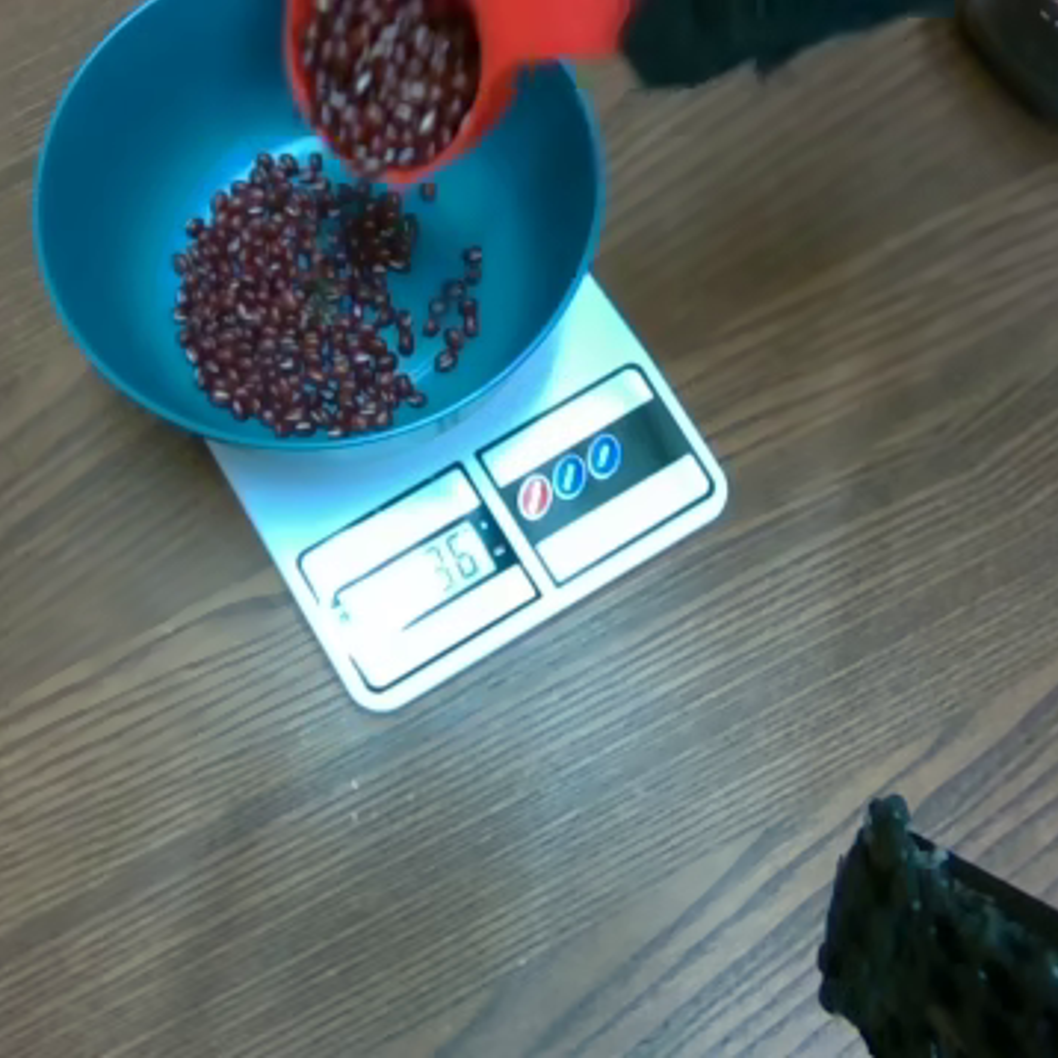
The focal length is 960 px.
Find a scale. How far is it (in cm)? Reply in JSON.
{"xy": [441, 530], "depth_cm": 33.6}
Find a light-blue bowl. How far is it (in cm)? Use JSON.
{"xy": [172, 107], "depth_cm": 32.1}
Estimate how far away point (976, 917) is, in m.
0.074
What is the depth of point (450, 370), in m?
0.329
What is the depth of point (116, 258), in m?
0.314
